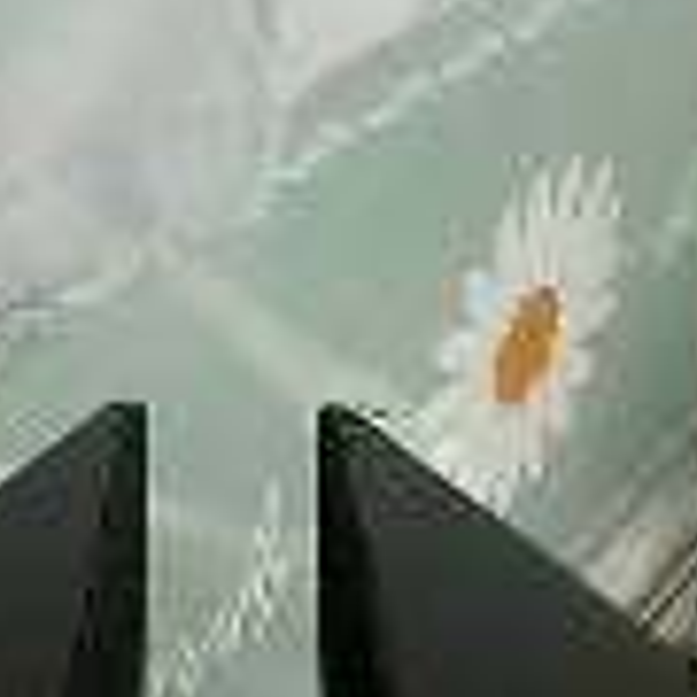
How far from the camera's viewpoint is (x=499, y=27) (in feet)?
1.549

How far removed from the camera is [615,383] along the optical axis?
642mm

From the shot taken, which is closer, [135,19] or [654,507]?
[135,19]

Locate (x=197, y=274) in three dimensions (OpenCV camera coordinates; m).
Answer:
(-0.032, -0.016, 0.393)

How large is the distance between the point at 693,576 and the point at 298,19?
45.3 cm

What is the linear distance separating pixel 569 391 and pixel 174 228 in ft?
0.840

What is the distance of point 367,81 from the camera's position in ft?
1.397

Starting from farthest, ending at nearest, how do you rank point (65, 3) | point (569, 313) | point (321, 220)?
point (569, 313), point (321, 220), point (65, 3)

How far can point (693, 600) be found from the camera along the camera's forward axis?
78.3cm

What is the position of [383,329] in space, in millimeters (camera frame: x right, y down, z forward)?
(9, -5, 477)

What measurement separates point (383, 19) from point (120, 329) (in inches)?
3.90

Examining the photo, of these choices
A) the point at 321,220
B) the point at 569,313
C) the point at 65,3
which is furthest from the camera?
the point at 569,313

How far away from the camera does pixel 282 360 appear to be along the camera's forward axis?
1.441 ft

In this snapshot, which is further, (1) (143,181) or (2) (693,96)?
(2) (693,96)

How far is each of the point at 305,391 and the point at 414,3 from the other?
9.7cm

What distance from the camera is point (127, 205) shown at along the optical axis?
361 millimetres

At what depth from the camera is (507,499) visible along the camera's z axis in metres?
0.593

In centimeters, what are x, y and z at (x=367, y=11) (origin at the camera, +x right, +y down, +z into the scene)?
(0.4, -7.5, 41.2)

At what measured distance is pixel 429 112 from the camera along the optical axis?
45.6 centimetres

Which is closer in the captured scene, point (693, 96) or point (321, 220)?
point (321, 220)

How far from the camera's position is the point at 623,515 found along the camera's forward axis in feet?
2.284

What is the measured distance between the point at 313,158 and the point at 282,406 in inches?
2.53

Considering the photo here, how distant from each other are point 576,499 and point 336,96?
268 mm
